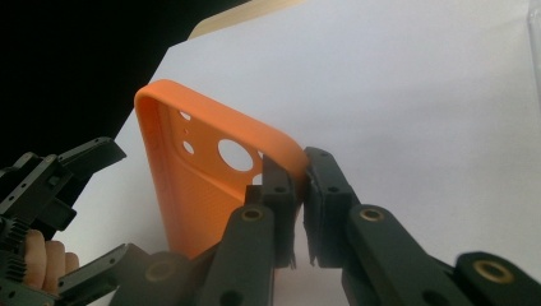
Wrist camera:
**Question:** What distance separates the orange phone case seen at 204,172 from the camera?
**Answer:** 122 millimeters.

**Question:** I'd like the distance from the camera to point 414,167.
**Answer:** 192 millimeters.

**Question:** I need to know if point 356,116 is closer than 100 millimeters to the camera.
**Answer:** No.

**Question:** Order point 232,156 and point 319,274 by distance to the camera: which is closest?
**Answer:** Point 319,274.

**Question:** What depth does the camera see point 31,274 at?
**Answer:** 183 millimeters.

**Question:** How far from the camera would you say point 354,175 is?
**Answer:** 214 millimeters.

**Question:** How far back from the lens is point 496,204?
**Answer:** 157 millimeters.

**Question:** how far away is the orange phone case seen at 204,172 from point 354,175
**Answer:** 131 millimeters.

